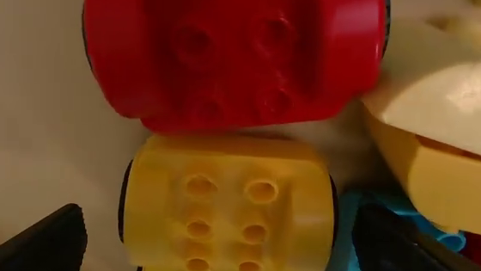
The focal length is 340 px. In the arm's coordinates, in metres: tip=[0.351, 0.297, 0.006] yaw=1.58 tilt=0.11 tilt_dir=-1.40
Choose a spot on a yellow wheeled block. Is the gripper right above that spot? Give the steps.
Yellow wheeled block: pixel (227, 204)
Where the gripper would land: (220, 221)
Offset right in the image: about 0.002 m
Offset up in the image: about 0.008 m
Image right, in the arm's axes = (cos(yaw), sin(yaw)) = (cos(1.58), sin(1.58)) = (-0.009, 1.000)
Image up, in the arm's axes = (-sin(yaw), cos(yaw)) = (-1.000, -0.009)
Move = offset right * image right + offset up * image up = 0.002 * (-0.009, 1.000) + 0.008 * (-1.000, -0.009) = (-0.008, 0.002) m
Target = tip + move = (0.351, 0.297) + (-0.008, 0.002) = (0.343, 0.299) m
Length of the move = sqrt((-0.008)^2 + 0.002^2) = 0.008 m
Lined up (within 0.02 m)? 0.008 < 0.02, so yes
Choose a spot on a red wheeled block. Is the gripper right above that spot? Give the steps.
Red wheeled block: pixel (232, 32)
Where the gripper would land: (220, 221)
Offset right in the image: about 0.004 m
Offset up in the image: about 0.055 m
Image right, in the arm's axes = (cos(yaw), sin(yaw)) = (cos(1.58), sin(1.58)) = (-0.009, 1.000)
Image up, in the arm's axes = (-sin(yaw), cos(yaw)) = (-1.000, -0.009)
Move = offset right * image right + offset up * image up = 0.004 * (-0.009, 1.000) + 0.055 * (-1.000, -0.009) = (-0.055, 0.004) m
Target = tip + move = (0.351, 0.297) + (-0.055, 0.004) = (0.296, 0.301) m
Length of the move = sqrt((-0.055)^2 + 0.004^2) = 0.055 m
Lined up (within 0.02 m)? 0.055 >= 0.02, so no
